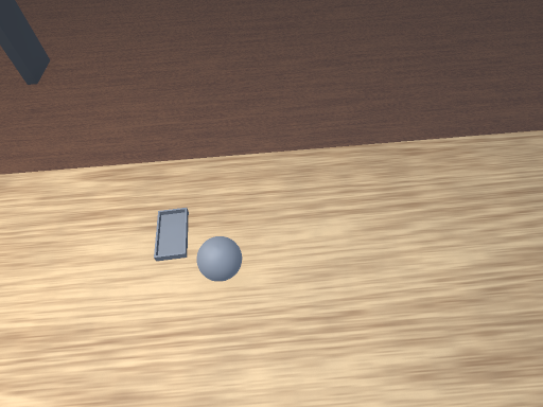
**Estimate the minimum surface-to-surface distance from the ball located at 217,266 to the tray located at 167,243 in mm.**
28 mm

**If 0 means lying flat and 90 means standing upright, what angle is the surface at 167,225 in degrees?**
1 degree

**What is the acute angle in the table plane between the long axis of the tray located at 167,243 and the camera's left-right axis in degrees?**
84 degrees

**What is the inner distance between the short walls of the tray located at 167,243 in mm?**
73 mm

